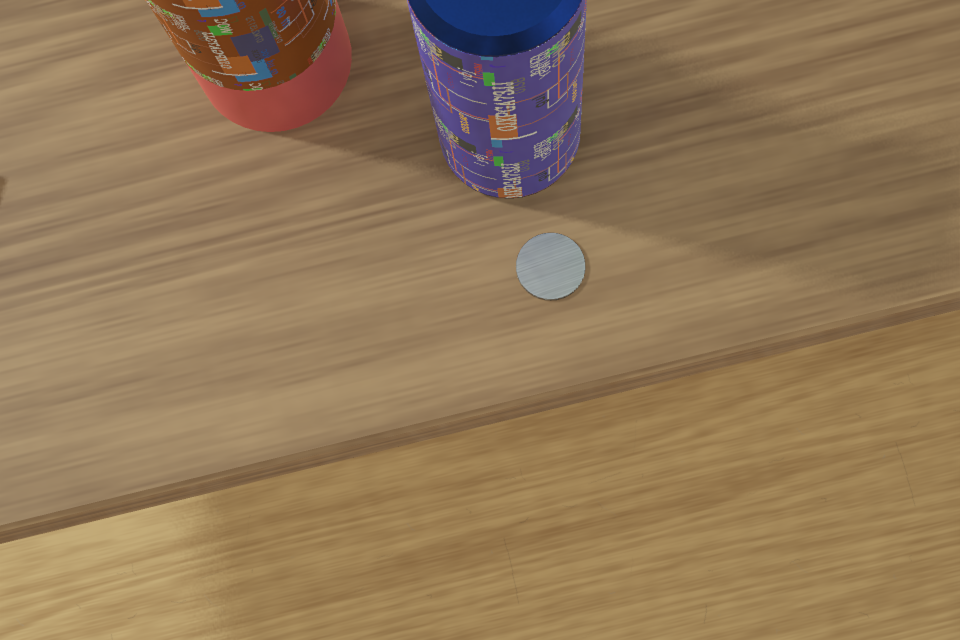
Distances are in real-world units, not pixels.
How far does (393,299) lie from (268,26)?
4.46 inches

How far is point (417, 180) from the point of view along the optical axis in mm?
513

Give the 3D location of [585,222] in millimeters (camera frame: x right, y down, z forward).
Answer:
(39, -36, 505)

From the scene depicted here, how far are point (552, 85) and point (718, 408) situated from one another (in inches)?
30.98

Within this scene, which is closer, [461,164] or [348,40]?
[461,164]

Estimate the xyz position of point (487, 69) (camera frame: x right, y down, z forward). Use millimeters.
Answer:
(2, -72, 392)

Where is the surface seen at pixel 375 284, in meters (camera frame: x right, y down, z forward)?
(-0.039, -0.013, 0.504)

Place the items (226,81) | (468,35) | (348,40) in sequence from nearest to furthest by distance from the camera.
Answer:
(468,35) → (226,81) → (348,40)

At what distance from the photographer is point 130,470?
49.3cm

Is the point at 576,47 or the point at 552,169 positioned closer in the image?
the point at 576,47

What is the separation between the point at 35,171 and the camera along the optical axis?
20.55 inches

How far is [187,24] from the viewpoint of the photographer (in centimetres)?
43.3

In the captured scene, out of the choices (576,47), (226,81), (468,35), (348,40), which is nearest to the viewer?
(468,35)

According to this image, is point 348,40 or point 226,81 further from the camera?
point 348,40

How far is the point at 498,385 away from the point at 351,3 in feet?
0.535

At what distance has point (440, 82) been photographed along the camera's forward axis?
1.376ft

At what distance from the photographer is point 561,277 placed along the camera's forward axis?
19.64 inches

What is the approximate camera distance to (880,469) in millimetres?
1148

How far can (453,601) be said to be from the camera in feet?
3.744

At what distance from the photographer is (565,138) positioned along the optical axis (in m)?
0.471

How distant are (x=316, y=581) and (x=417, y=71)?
713 millimetres

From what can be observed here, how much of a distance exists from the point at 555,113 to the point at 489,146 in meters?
0.027

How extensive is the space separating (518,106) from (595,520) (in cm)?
77.3
